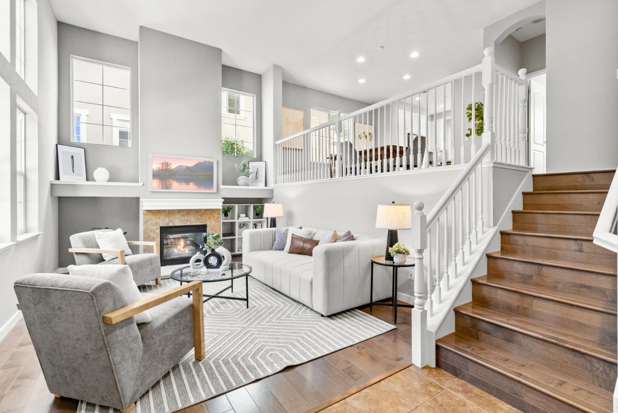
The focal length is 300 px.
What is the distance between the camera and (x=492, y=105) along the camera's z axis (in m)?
2.84

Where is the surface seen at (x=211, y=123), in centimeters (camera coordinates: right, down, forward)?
(-186, -159, 578)

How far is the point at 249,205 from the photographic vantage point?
6.40 metres

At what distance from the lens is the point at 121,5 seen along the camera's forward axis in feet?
14.9

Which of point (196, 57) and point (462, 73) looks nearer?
point (462, 73)

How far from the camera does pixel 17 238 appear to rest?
9.98ft

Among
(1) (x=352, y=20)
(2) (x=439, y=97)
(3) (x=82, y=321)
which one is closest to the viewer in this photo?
(3) (x=82, y=321)

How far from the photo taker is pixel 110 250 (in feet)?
12.4

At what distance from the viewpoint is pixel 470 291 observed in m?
2.50

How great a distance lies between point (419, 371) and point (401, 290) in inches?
59.1

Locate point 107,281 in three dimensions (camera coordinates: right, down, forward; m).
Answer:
(-1.07, 0.40, 1.62)

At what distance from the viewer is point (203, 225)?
220 inches

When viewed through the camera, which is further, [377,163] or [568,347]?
[377,163]

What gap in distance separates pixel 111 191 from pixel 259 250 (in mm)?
2619

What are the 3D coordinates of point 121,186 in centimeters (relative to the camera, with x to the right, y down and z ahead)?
(-309, -33, 498)

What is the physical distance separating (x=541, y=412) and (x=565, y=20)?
428cm

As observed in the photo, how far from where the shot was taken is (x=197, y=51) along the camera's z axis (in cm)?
563

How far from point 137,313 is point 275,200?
479 centimetres

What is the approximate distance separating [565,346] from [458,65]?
6.19 m

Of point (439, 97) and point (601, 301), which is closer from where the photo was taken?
point (601, 301)

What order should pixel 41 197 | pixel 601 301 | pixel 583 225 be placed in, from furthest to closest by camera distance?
pixel 41 197, pixel 583 225, pixel 601 301

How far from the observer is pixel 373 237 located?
381 cm

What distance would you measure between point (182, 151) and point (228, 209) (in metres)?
1.45
